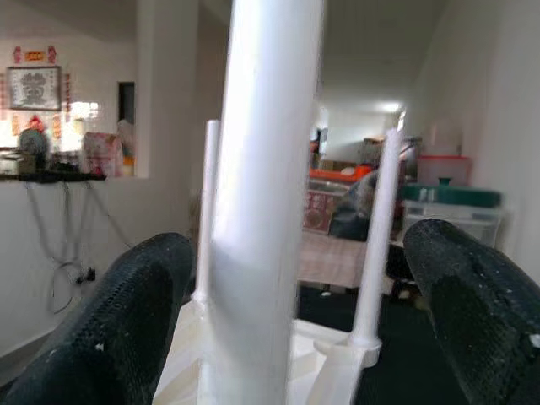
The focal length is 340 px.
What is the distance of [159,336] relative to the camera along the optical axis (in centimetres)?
7.4

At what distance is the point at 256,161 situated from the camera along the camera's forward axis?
0.098 meters

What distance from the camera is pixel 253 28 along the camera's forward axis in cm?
9.8

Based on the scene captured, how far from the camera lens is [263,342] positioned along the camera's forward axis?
9.8cm

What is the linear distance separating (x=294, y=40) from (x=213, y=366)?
9.7 cm

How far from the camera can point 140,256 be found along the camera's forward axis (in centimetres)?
7.7

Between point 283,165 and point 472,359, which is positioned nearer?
point 472,359

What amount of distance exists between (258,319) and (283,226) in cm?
2.7

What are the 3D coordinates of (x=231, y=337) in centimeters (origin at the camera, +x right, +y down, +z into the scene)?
(-1.1, 4.0, 9.7)

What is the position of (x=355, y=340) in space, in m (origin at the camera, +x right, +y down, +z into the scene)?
(0.153, 0.256, 0.607)

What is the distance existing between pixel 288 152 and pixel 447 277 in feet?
0.169

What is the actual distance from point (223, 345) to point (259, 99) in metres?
0.070

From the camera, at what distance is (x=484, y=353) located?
0.065 metres

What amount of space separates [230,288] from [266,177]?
3.3cm

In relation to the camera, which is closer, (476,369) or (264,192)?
(476,369)

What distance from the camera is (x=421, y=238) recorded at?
0.092 m

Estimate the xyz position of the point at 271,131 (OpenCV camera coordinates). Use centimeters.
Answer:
(0.0, -1.9, 9.8)

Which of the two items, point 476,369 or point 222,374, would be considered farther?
point 222,374

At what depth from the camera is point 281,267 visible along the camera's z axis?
0.325ft

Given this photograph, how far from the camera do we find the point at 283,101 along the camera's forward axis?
9.8cm
